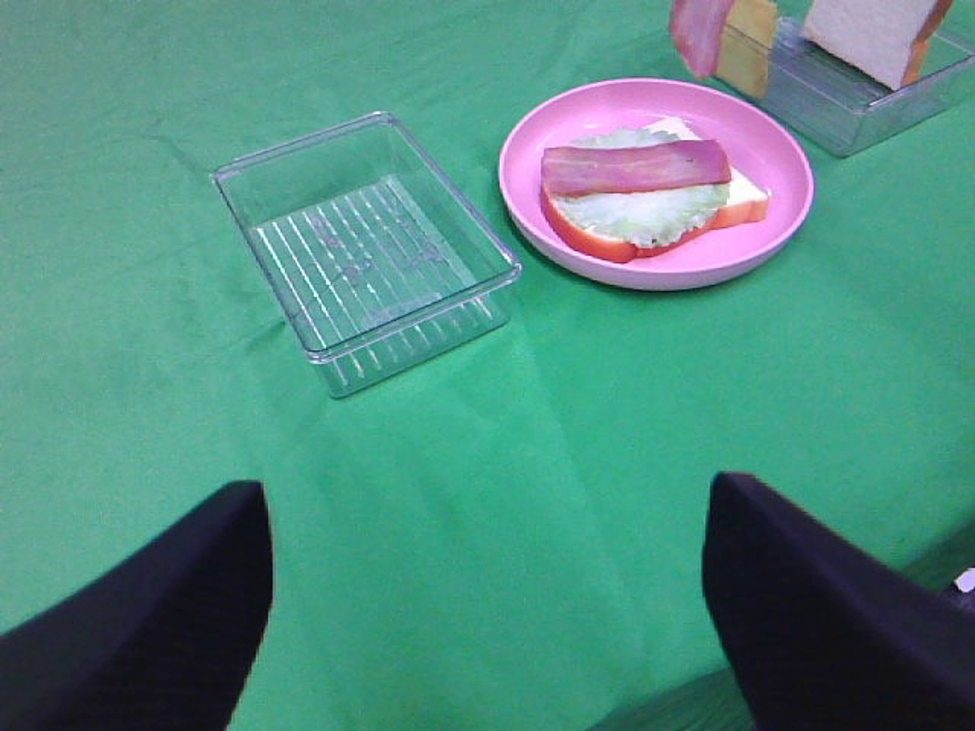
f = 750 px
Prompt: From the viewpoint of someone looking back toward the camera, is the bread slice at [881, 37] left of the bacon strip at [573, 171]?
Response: yes

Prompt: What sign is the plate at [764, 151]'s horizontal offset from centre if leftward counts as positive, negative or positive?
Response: negative

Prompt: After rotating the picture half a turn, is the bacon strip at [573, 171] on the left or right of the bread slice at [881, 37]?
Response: right

